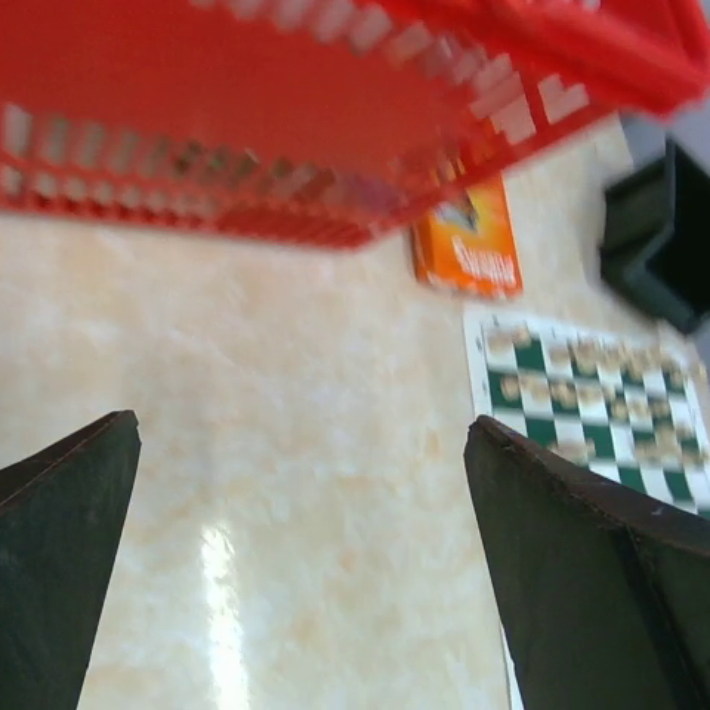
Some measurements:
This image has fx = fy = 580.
Along the gripper's pointing direction, the red plastic basket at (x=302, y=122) lies ahead of the fingertips by 6.4 inches.
